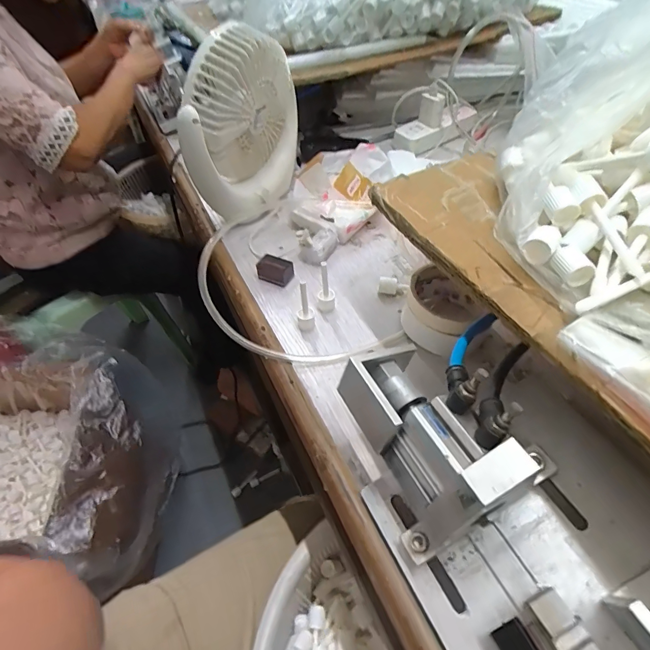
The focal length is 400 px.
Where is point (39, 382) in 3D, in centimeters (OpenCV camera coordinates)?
(-53.1, 10.6, 74.2)

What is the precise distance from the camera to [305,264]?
506 millimetres

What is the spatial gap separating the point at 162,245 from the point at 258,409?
0.484 meters

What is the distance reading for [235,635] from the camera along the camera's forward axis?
383 mm

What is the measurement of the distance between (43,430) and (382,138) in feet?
2.920

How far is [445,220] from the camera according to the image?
0.322 meters

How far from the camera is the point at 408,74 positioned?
743mm

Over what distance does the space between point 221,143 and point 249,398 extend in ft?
2.429

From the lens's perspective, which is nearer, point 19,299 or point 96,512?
point 96,512

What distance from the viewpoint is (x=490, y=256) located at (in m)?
0.284

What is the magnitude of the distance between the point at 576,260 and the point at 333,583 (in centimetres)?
42.7

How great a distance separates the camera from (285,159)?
22.69 inches

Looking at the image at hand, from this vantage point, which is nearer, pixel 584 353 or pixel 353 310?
pixel 584 353

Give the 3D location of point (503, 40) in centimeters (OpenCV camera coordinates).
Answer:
(31.6, -50.3, 70.7)

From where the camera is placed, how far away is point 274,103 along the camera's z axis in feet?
1.722

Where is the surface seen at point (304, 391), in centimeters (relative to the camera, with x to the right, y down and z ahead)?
(-1.9, 6.2, 37.2)

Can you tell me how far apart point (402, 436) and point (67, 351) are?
70.2cm

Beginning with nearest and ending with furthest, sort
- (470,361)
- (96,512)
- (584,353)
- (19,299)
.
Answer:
(584,353)
(470,361)
(96,512)
(19,299)

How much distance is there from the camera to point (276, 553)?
0.458 meters

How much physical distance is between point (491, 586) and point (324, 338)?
0.828 ft

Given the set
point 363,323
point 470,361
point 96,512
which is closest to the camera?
point 470,361

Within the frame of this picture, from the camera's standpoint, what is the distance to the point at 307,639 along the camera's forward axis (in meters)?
0.408
